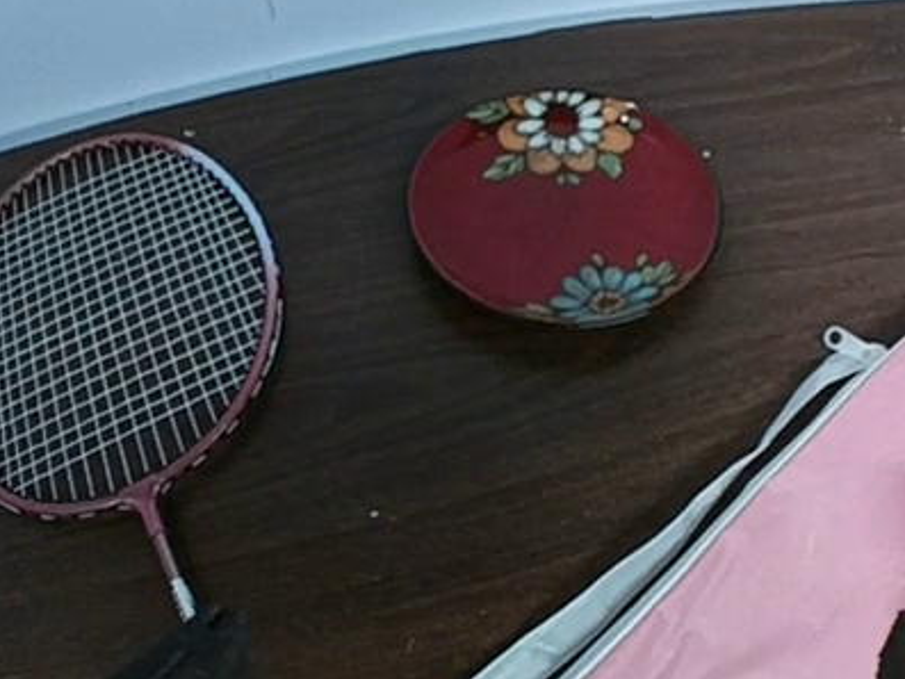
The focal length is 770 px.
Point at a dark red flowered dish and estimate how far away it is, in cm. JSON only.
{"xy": [566, 208], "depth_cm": 39.4}
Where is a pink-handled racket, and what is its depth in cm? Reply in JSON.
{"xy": [115, 311], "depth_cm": 34.1}
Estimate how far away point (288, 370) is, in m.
0.34
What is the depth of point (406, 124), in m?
0.44
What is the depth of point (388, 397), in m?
0.33
